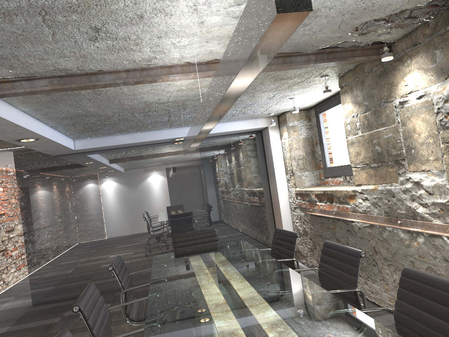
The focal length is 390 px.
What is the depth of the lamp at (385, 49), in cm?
263.8
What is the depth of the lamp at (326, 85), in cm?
359.4
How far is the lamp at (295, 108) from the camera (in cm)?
445.4
